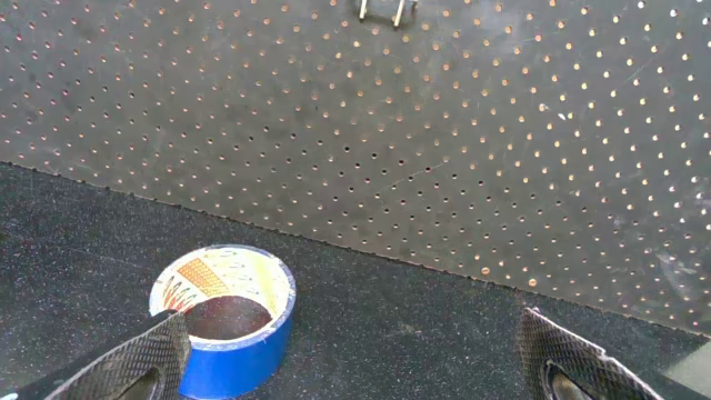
measured depth of the blue tape roll at 233,365 (inches)	8.2
vertical aim offset for the blue tape roll at 233,365, gripper frame (inches; count up as positive)	-4.2
gripper advance to level with the pegboard at 472,142 (inches)	9.6
the blue tape roll at 233,365 left/right of gripper	left
left/right shift for the pegboard at 472,142 (inches; count right as positive)	4.0
